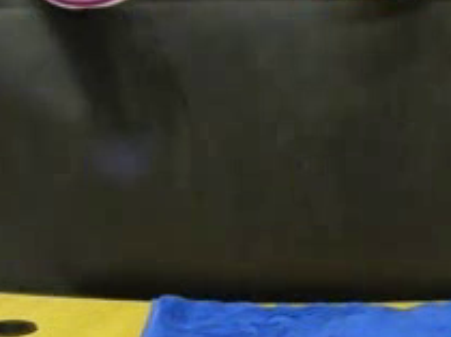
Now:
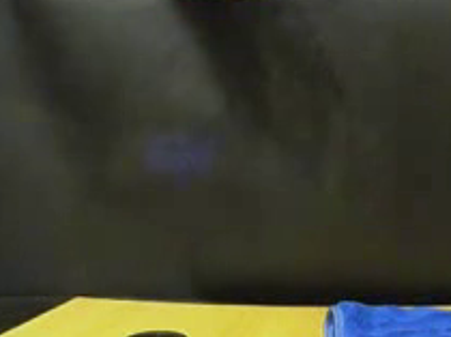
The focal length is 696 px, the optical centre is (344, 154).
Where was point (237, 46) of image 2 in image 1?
[95, 54]
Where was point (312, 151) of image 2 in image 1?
[161, 153]
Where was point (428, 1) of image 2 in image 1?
[268, 8]
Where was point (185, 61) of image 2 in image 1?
[52, 69]
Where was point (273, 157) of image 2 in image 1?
[127, 159]
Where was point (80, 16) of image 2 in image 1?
out of view
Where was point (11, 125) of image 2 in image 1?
out of view
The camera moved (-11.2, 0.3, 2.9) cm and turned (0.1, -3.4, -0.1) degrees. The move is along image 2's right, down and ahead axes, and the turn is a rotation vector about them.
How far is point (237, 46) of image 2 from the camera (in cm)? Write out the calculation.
Match in image 1: (95, 54)
Lens distortion: too large to triangulate
Depth by eye ≈ 65.4 cm
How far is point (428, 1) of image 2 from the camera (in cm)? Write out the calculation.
Match in image 1: (268, 8)
Lens distortion: too large to triangulate
Depth by eye ≈ 61.6 cm
